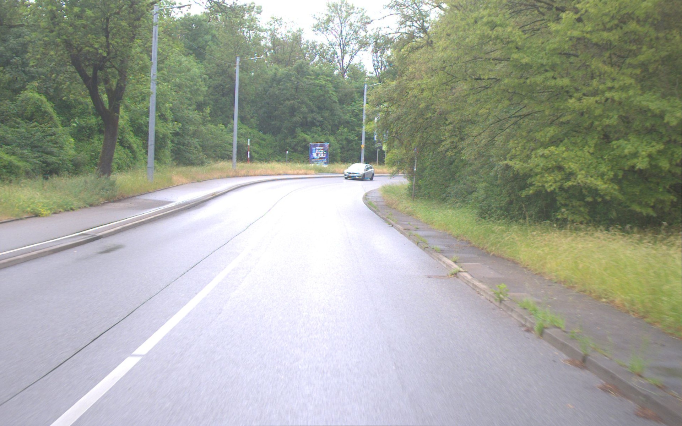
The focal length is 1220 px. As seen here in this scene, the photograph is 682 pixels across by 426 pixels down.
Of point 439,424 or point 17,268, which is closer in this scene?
point 439,424

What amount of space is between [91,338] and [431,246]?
56.8 ft

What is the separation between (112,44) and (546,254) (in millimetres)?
25990

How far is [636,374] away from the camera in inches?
382

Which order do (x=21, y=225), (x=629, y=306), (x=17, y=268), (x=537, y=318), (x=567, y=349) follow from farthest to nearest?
(x=21, y=225), (x=17, y=268), (x=629, y=306), (x=537, y=318), (x=567, y=349)

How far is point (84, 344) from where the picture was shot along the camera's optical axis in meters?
11.3

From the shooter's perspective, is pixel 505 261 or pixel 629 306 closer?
pixel 629 306

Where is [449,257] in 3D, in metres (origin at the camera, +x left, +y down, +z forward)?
(-2.23, 0.97, 24.48)

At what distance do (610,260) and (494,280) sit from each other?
360cm

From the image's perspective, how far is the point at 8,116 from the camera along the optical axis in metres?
64.6

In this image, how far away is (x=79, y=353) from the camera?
10.8 m

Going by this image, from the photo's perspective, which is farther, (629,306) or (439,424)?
(629,306)

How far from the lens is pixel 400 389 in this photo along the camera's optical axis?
9.47 meters

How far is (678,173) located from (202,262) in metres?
9.64

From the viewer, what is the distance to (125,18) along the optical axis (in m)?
44.6

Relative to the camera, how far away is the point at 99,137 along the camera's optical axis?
215 ft

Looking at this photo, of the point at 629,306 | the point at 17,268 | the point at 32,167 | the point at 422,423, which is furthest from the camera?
the point at 32,167

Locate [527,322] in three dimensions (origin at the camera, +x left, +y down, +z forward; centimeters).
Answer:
(-219, 131, 1411)

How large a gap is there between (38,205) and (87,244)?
9087 mm

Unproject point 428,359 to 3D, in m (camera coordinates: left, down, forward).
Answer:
(-0.81, 1.35, 10.97)

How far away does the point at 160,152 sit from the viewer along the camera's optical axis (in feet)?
200

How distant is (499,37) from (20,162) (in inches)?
1107

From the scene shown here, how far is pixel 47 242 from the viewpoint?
24.3 m
